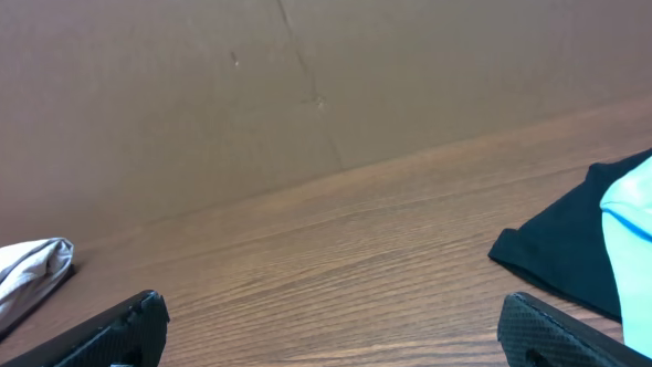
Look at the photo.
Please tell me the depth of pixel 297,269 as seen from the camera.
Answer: The range from the camera to pixel 297,269 is 0.440 meters.
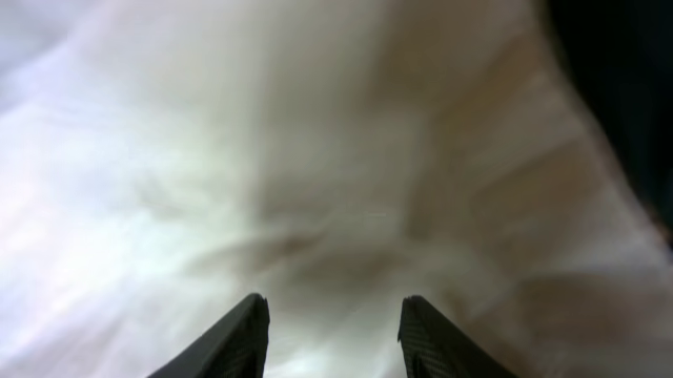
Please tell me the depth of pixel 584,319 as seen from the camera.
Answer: The range from the camera to pixel 584,319 is 0.125 meters.
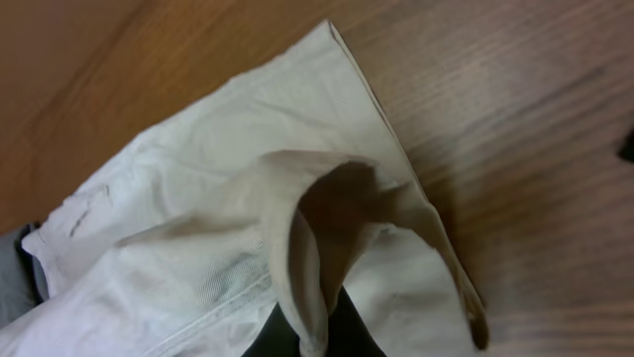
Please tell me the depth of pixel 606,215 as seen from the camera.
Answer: The range from the camera to pixel 606,215 is 0.176 meters.
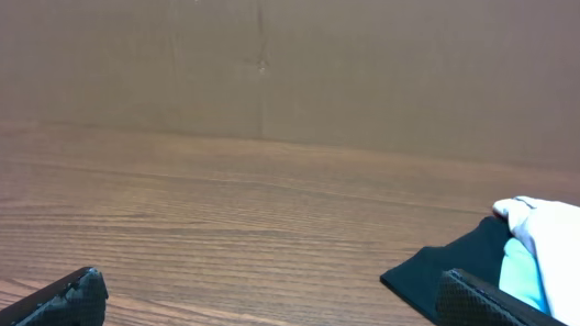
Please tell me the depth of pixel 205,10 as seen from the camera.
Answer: The range from the camera to pixel 205,10 is 0.545 meters.
